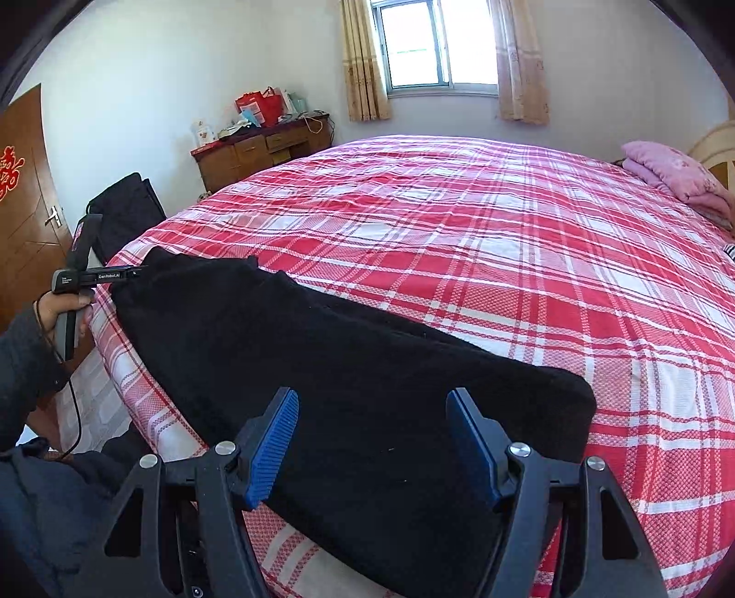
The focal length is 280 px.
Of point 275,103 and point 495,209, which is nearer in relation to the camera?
point 495,209

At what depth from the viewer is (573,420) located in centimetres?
11.0

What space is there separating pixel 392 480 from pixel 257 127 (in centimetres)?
244.7

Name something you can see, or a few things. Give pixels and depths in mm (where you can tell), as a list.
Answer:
- wooden desk (261, 147): 1730 mm
- red plaid bed (505, 257): 268 mm
- black chair (128, 207)
- window (440, 41)
- brown door (23, 202)

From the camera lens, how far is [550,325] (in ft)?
0.61

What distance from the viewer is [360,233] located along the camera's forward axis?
1.165 feet

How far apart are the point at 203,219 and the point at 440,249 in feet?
1.69

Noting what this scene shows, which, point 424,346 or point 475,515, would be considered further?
point 424,346

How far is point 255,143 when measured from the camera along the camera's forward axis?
1673 mm

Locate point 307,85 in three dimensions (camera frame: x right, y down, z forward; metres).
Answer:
(-0.612, -2.276, 2.053)

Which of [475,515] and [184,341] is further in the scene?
[184,341]

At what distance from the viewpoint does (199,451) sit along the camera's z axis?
0.547 feet

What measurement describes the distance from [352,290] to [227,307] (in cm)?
12.7

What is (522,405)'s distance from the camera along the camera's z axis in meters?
0.12

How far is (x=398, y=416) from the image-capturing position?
0.15 metres

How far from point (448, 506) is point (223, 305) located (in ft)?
0.85

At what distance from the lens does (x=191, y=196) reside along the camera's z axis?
6.083 ft

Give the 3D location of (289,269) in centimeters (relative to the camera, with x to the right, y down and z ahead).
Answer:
(-9.0, -5.3, 30.8)
